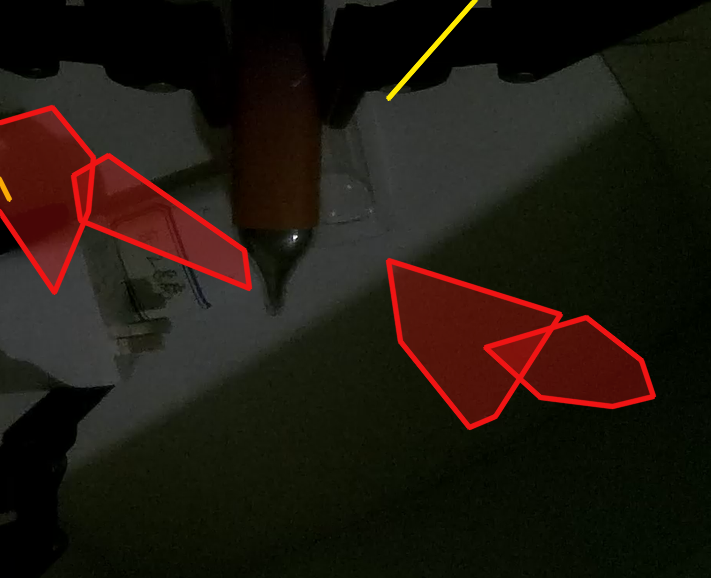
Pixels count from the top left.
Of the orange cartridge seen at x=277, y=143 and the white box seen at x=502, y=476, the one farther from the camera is the white box.
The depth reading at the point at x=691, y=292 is 8 in.
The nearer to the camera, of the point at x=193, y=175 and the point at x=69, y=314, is the point at x=69, y=314.
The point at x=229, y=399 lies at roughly 9 in from the camera.
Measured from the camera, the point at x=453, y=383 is 9 in away.
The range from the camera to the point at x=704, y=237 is 8 in.
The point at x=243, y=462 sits 10 in from the camera.
